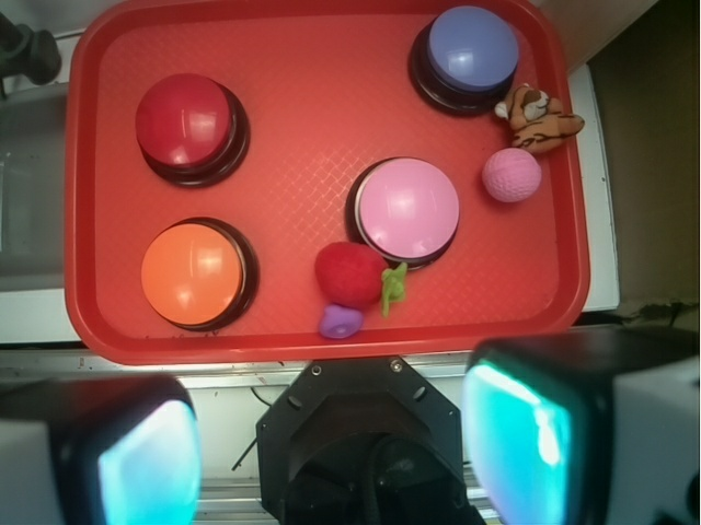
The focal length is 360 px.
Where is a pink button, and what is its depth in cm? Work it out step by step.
Position in the image: (408, 209)
Edge pixels: (364, 176), (449, 242)
Apparent size = sqrt((449 - 364)**2 + (242 - 176)**2) = 108 px
Physical size ~ 7.6 cm
Distance = focal length * physical size / apparent size = 360 * 7.6 / 108 = 25.3 cm
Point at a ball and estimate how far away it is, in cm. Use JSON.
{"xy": [512, 176], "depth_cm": 26.3}
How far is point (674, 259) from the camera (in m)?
0.243
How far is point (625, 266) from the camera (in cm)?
29.0
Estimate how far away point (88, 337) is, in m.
0.270
